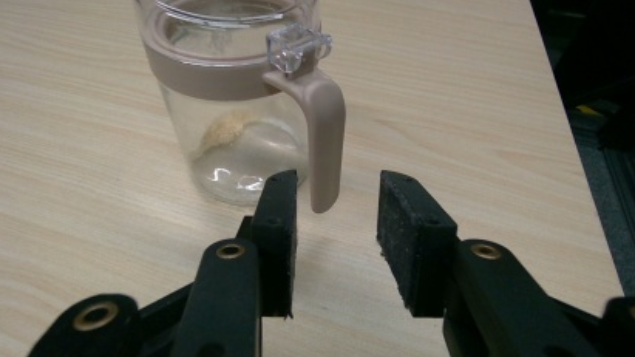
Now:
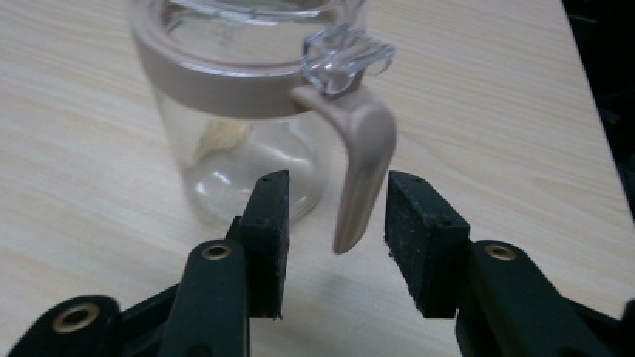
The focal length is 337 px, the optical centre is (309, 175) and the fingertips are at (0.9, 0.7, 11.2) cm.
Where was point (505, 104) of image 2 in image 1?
[472, 91]
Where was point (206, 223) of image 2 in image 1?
[209, 201]
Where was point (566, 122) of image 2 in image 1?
[528, 103]
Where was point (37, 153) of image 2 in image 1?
[69, 156]
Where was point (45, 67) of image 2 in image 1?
[71, 88]
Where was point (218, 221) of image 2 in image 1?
[219, 200]
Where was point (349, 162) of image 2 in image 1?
[308, 127]
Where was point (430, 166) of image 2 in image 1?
[403, 146]
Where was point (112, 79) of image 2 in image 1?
[127, 94]
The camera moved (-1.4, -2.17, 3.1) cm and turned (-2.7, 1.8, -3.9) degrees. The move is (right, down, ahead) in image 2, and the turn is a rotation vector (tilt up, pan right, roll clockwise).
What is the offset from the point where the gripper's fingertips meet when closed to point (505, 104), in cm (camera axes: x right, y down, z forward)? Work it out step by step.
Match in image 1: (472, 91)
Lens distortion: small
Without the rotation = (472, 91) rotated by (2.7, -1.8, 3.9) degrees = (467, 86)
Disparity in x = 467 - 505 = -38 px
Pixels from centre = 467 - 309 = 158 px
Depth = (focal length · move right - pixels from centre · move ahead) / disparity = (337 · (-1.4) - 158 · 3.1) / (-38) = (-471.8 - 489.8) / (-38) = -961.6 / (-38) = 25.3 cm
Right of the camera ≈ 14.9 cm
Down from the camera ≈ -5.4 cm
From the fingertips = (right, down, depth) - fingertips = (14.9, -5.4, 25.3) - (0.9, 0.7, 11.2) = (14.0, -6.1, 14.1) cm
Between the fingers? no
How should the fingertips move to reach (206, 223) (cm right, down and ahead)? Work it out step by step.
Match in image 1: (209, 201)
Lens distortion: small
Without the rotation = (209, 201) rotated by (2.7, -1.8, 3.9) degrees = (197, 178)
Disparity in y = 178 - 223 = -45 px
Pixels from centre = 178 - 175 = 3 px
Depth = (focal length · move down - pixels from centre · move ahead) / disparity = (337 · (-2.17) - 3 · 3.1) / (-45) = (-731.29 - 9.3) / (-45) = -740.59 / (-45) = 16.5 cm
Right of the camera = (x - centre x) · depth / focal length = (206 - 309) · 16.5 / 337 = -5.0 cm
Down from the camera = (y - centre y) · depth / focal length = (223 - 175) · 16.5 / 337 = 2.4 cm
From the fingertips = (right, down, depth) - fingertips = (-5.0, 2.4, 16.5) - (0.9, 0.7, 11.2) = (-5.9, 1.7, 5.3) cm
Between the fingers? no
